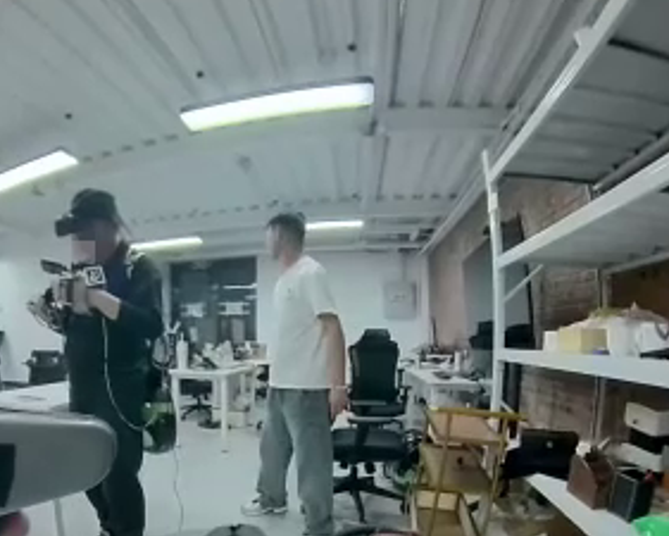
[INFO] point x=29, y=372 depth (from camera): 3583 mm
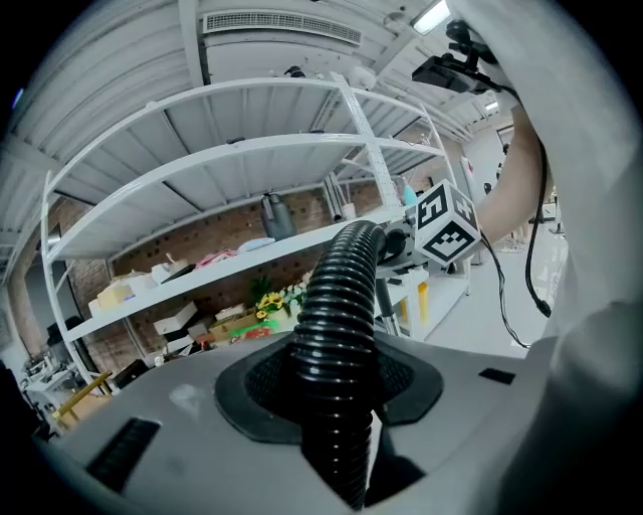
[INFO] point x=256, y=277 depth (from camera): 1104 mm
